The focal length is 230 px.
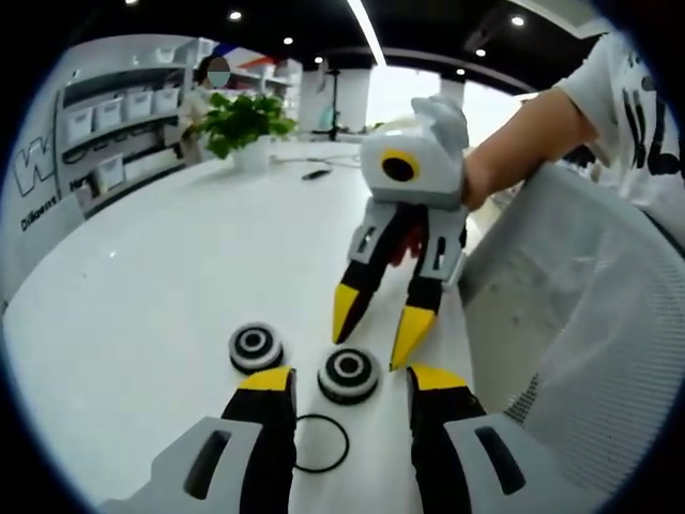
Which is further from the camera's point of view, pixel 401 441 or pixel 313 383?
pixel 313 383

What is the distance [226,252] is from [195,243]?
0.241ft

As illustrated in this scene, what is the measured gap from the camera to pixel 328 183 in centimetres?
56.6

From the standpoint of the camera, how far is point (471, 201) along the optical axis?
0.642ft

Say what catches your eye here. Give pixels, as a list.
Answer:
- loose black rubber ring [319,442]

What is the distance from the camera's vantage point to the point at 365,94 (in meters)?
3.939

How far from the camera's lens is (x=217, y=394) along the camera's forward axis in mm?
127

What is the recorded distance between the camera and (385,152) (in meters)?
0.136

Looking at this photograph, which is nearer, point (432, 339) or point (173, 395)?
point (173, 395)

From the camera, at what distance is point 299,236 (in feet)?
1.061

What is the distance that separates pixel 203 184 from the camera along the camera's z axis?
0.597m

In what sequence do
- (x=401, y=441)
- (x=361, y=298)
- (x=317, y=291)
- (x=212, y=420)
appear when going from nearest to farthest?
(x=212, y=420), (x=401, y=441), (x=361, y=298), (x=317, y=291)

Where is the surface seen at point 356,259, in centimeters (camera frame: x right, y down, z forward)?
(0.7, -0.2, 18.5)

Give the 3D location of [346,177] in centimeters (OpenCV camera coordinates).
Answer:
(-0.5, -24.9, 63.2)

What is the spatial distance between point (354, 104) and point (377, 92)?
57.0 centimetres

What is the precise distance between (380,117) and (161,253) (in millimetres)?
5053

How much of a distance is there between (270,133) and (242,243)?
557mm

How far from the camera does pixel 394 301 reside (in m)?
0.225
